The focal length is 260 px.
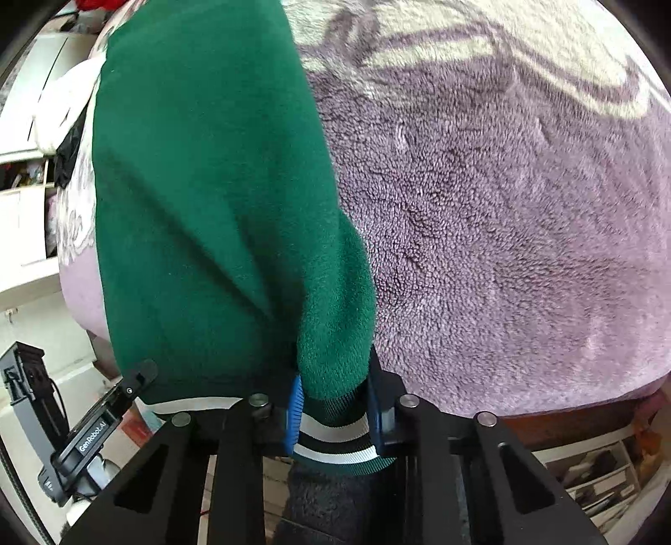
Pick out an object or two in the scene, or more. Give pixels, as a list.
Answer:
- blanket (503, 234)
- striped hem (336, 440)

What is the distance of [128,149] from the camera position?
0.112 meters
